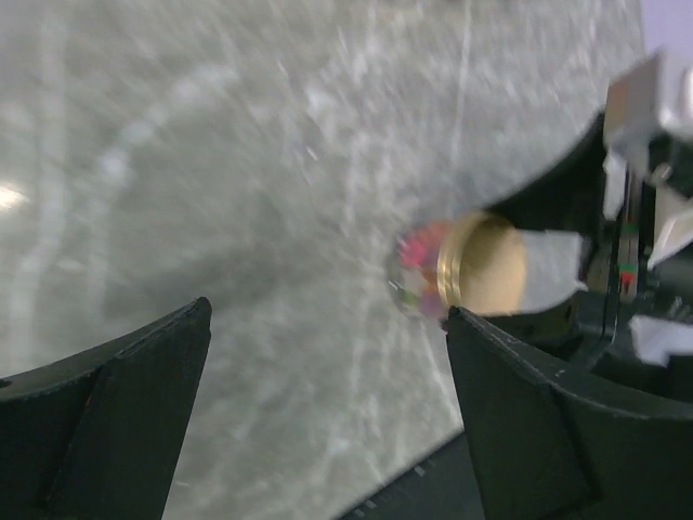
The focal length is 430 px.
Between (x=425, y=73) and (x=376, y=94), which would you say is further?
(x=425, y=73)

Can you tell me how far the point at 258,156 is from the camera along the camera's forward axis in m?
0.27

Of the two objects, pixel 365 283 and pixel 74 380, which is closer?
pixel 74 380

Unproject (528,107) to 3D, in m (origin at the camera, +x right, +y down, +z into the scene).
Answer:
(0.189, -0.159, 0.433)

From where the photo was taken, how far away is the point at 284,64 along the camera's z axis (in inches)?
10.80

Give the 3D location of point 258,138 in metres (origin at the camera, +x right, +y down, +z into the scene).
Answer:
(-0.054, -0.078, 0.265)

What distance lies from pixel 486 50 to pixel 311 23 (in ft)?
0.63

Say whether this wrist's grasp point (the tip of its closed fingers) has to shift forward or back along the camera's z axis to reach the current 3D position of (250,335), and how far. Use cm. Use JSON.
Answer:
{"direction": "forward", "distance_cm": 11.4}

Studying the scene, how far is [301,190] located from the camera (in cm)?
28.3

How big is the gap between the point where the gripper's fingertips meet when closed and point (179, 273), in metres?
0.13

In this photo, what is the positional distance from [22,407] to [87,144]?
188 millimetres

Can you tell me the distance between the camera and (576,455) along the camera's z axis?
65mm

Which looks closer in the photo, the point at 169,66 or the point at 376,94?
the point at 169,66

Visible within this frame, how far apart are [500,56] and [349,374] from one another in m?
0.33

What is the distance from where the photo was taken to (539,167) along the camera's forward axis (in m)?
0.45

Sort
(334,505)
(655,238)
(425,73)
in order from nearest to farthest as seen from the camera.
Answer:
(655,238) < (334,505) < (425,73)

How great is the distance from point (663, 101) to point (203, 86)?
0.732ft

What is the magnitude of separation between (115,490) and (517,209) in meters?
0.28

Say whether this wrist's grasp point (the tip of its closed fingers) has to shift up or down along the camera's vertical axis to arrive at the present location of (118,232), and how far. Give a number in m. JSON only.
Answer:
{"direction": "up", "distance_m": 0.034}

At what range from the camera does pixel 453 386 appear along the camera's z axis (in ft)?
1.22

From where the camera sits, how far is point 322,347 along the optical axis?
29.3cm

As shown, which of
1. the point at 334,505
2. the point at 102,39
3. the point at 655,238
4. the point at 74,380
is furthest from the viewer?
the point at 334,505

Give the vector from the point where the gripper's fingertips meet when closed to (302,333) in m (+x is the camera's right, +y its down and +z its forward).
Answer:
(-0.023, 0.029, 0.136)

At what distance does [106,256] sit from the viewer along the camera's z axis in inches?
8.57

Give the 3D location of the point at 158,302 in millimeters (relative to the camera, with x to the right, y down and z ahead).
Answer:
(-103, 22, 232)

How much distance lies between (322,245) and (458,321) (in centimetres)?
17.1

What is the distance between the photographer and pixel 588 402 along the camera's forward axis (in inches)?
2.69
